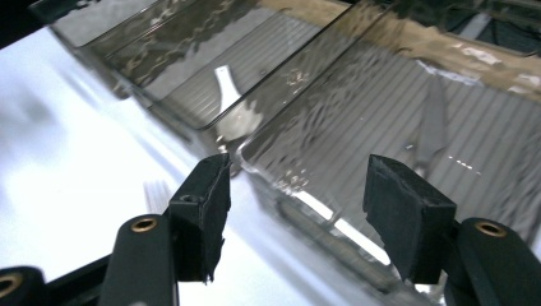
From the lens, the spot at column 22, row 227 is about 26.3 cm away.
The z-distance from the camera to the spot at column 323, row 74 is 21.6 cm.
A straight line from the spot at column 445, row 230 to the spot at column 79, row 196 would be 31.0 cm long.
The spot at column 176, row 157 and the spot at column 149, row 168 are 2.9 cm apart.
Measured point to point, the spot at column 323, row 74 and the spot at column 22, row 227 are 31.1 cm apart.
